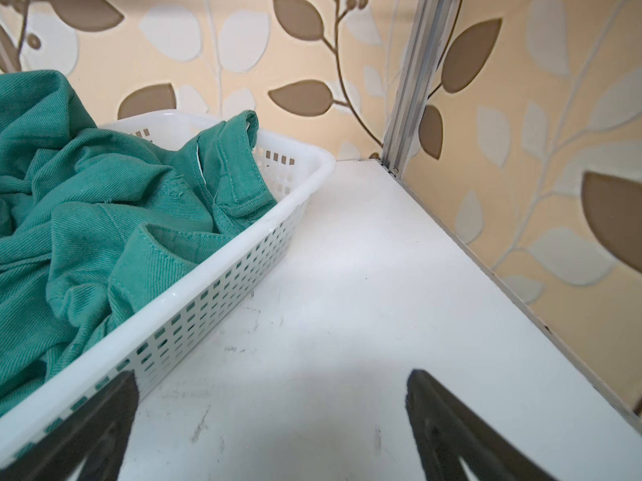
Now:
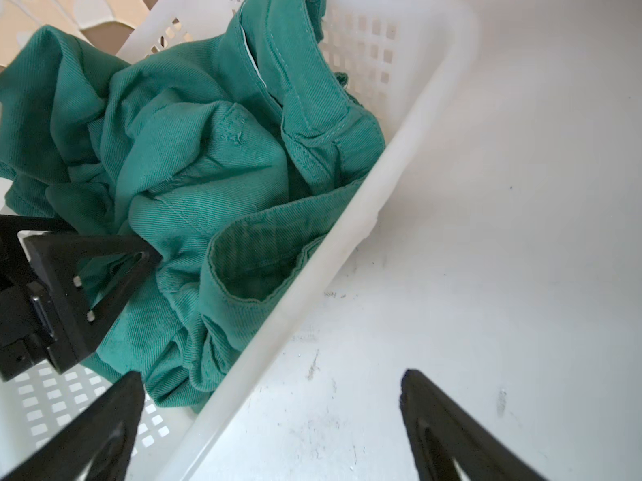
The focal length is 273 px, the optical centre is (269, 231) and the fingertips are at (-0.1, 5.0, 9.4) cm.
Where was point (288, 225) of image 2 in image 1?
[209, 248]
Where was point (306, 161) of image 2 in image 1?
[228, 227]
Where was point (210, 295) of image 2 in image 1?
[136, 247]
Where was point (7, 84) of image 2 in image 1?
out of view
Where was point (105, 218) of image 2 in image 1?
out of view
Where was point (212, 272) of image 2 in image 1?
[144, 231]
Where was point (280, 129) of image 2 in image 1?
[211, 204]
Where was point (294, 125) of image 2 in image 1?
[224, 198]
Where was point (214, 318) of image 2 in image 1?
[126, 283]
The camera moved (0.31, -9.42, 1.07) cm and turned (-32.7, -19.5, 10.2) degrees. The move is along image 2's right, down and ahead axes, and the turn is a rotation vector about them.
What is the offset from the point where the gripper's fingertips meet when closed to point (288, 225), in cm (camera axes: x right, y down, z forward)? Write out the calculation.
In image 1: (209, 248)
Lens distortion: small
With the camera's turn undone = (209, 248) rotated by (32.7, 19.5, -10.2) degrees = (292, 83)
Disparity in y = 83 - 225 = -142 px
Pixels from centre = 83 - 231 = -148 px
Depth = (focal length * move down - pixels from centre * move ahead) / disparity = (273 * (-9.42) - (-148) * 1.07) / (-142) = (-2571.66 - (-158.36)) / (-142) = -2413.3 / (-142) = 17.0 cm
Right of the camera = (x - centre x) * depth / focal length = (288 - 269) * 17.0 / 273 = 1.2 cm
Down from the camera = (y - centre y) * depth / focal length = (225 - 231) * 17.0 / 273 = -0.4 cm
From the fingertips = (right, down, depth) - fingertips = (1.2, -0.4, 17.0) - (-0.1, 5.0, 9.4) = (1.3, -5.4, 7.6) cm
Between the fingers? no
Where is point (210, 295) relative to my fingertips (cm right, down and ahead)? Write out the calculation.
In image 1: (136, 247)
Lens distortion: small
With the camera's turn undone = (136, 247) rotated by (32.7, 19.5, -10.2) degrees = (222, 101)
Disparity in y = 101 - 295 = -194 px
Pixels from centre = 101 - 231 = -130 px
Depth = (focal length * move down - pixels from centre * move ahead) / disparity = (273 * (-9.42) - (-130) * 1.07) / (-194) = (-2571.66 - (-139.1)) / (-194) = -2432.56 / (-194) = 12.5 cm
Right of the camera ≈ -2.7 cm
Down from the camera ≈ 2.7 cm
From the fingertips = (right, down, depth) - fingertips = (-2.7, 2.7, 12.5) - (-0.1, 5.0, 9.4) = (-2.6, -2.3, 3.1) cm
Between the fingers? no
